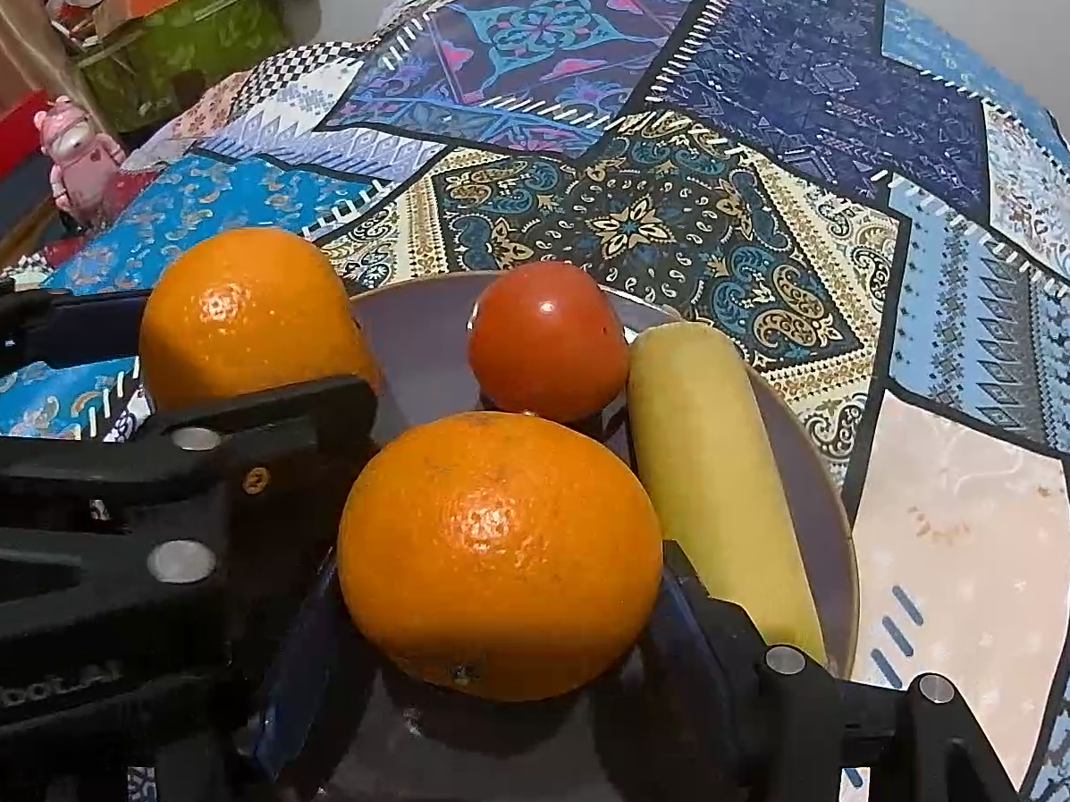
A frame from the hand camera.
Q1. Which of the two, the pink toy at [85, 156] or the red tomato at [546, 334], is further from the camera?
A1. the pink toy

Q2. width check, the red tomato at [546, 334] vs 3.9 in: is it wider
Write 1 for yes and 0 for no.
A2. 0

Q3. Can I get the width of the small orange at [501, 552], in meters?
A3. 0.059 m

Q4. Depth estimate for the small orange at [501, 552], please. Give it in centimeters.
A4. 8.5 cm

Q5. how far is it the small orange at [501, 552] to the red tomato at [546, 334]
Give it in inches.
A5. 2.8 in

